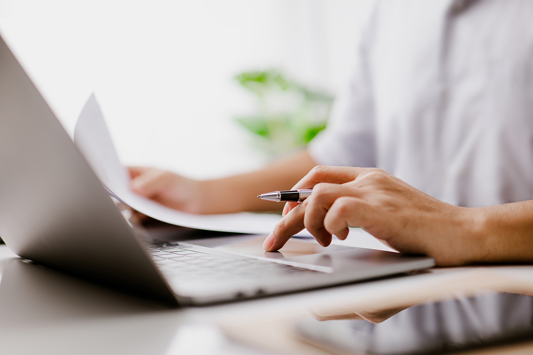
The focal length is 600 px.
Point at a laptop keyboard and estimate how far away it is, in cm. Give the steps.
Position in the image: (215, 266)
Opposite edges: (153, 259), (316, 272)
Apparent span = sqrt((316 - 153)**2 + (272 - 259)**2) = 164 px
Actual span ~ 10.7 cm
Depth = focal length * actual span / apparent span = 600 * 10.7 / 164 = 39.1 cm
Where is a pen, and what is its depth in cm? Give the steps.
Position in the image: (287, 195)
Opposite edges: (258, 197), (310, 194)
Apparent span = sqrt((310 - 258)**2 + (197 - 194)**2) = 52 px
Actual span ~ 4.1 cm
Depth = focal length * actual span / apparent span = 600 * 4.1 / 52 = 47.3 cm
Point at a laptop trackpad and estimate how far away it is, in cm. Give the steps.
Position in the image: (282, 253)
Opposite edges: (214, 247), (351, 248)
Apparent span = sqrt((351 - 214)**2 + (248 - 247)**2) = 137 px
Actual span ~ 10.8 cm
Depth = focal length * actual span / apparent span = 600 * 10.8 / 137 = 47.3 cm
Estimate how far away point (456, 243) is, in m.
0.432
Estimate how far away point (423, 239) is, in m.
0.423
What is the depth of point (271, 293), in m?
0.356
